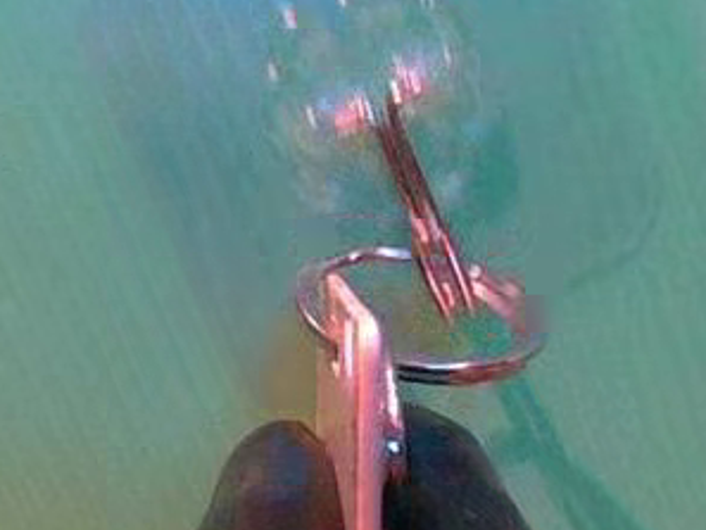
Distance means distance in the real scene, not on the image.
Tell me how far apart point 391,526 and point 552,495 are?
0.156 feet

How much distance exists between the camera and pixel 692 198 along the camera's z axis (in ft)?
0.392

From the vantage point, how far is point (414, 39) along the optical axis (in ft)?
0.363

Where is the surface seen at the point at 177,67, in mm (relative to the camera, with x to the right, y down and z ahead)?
(-19, -21, 107)

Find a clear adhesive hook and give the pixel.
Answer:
(400,158)

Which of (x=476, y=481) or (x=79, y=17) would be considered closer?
(x=476, y=481)

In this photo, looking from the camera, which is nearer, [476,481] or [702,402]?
[476,481]

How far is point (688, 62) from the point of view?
11.8 centimetres

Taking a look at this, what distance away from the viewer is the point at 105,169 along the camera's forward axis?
0.350 ft

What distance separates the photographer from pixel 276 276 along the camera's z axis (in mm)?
110

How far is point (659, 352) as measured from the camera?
4.77 inches

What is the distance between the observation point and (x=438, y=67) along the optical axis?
0.111 m

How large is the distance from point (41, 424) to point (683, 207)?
0.261 ft

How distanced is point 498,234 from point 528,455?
0.090ft

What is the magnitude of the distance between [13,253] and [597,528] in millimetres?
79

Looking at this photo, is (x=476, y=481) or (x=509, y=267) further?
(x=509, y=267)

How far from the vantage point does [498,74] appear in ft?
0.370

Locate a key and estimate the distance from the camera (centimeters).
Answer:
(355,424), 8.8 centimeters

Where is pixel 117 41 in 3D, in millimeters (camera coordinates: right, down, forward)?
(-26, -24, 106)
